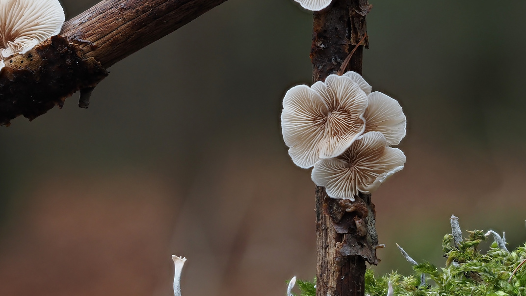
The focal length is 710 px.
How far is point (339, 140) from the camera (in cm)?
12.3
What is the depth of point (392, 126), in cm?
12.4
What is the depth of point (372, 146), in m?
0.122
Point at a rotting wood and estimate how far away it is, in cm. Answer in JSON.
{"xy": [328, 58], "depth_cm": 12.9}
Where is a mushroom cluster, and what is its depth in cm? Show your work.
Position in the image: (344, 134)
Opposite edges: (289, 90), (392, 173)
Size in the image = √((392 - 289)² + (173 - 90)²) = 132 px
True size ≈ 2.3 cm
Distance = focal length · true size / size in the image = 710 · 2.3 / 132 = 12.4 cm
